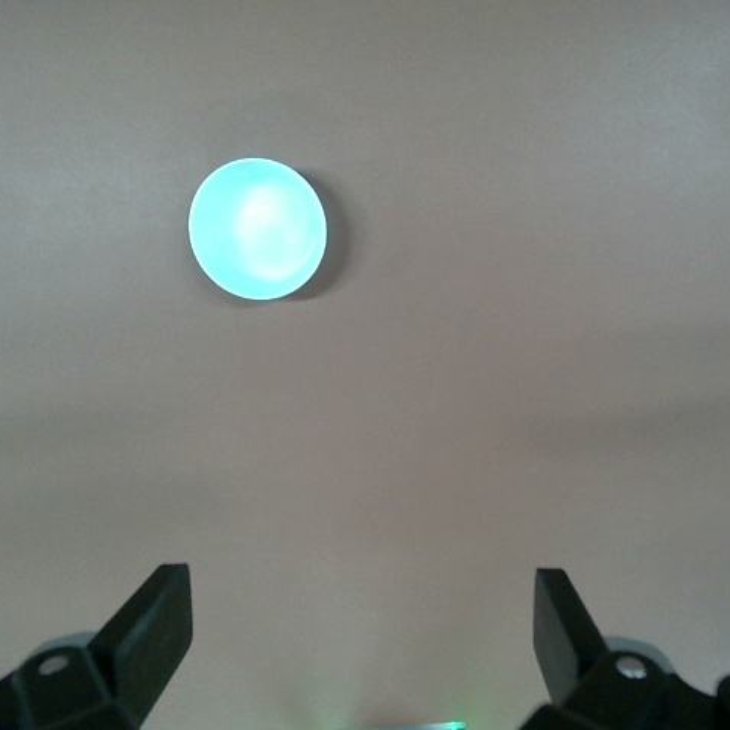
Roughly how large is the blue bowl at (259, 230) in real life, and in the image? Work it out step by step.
True size ≈ 12.4 cm
Opposite edges: (258, 158), (258, 300)
Apparent size = 300 - 158 = 142 px
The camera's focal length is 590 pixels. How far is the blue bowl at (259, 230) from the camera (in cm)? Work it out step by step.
Depth = focal length · true size / apparent size = 590 · 12.4 / 142 = 51.5 cm
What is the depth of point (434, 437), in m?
0.595
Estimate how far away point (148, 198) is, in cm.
54.3
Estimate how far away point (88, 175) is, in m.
0.539
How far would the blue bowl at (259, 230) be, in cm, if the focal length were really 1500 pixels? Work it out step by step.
Depth = focal length · true size / apparent size = 1500 · 12.4 / 142 = 131.0 cm
